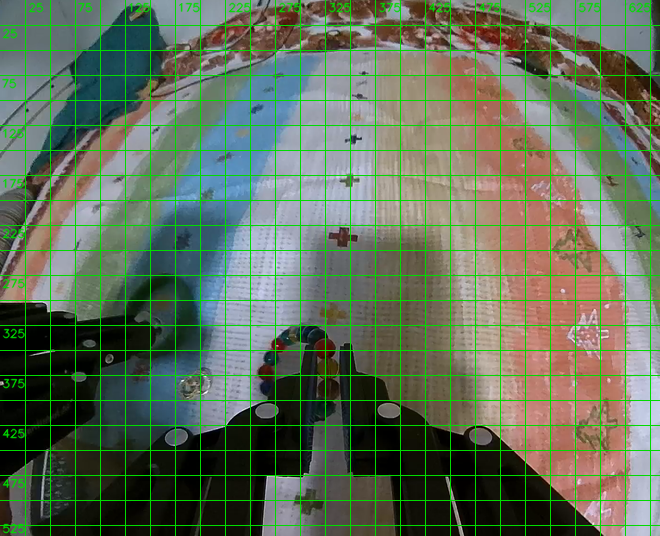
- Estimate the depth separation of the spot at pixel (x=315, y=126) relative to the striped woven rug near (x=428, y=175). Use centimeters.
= 6.6
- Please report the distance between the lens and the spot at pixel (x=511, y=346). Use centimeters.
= 15.0
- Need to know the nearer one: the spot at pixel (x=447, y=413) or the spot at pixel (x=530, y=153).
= spot at pixel (x=447, y=413)
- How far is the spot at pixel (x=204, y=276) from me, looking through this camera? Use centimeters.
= 21.1
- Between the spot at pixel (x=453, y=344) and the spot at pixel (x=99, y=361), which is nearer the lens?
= spot at pixel (x=99, y=361)
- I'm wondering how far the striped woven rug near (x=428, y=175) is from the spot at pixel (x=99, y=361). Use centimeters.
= 25.8
